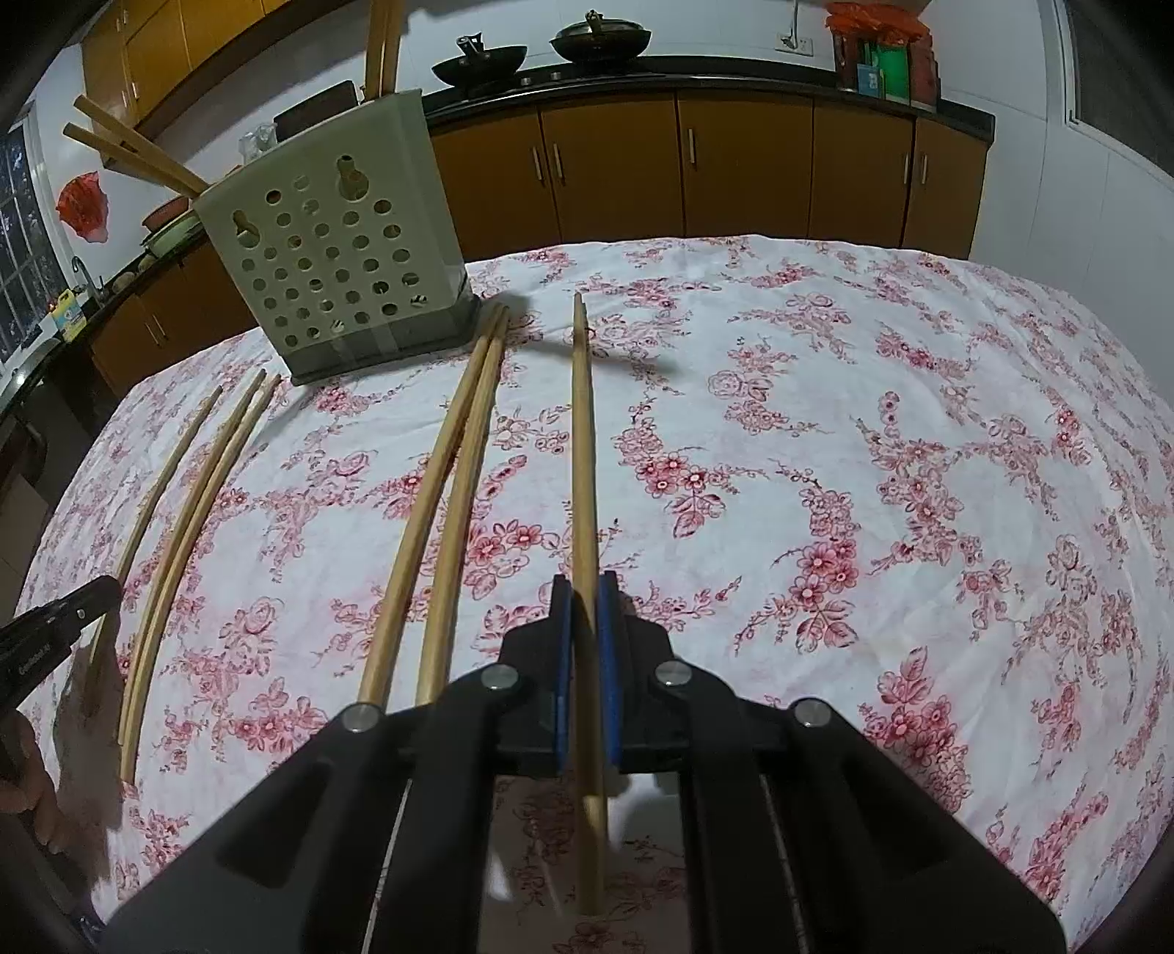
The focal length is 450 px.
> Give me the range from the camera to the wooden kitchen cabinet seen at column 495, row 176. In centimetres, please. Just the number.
105.8
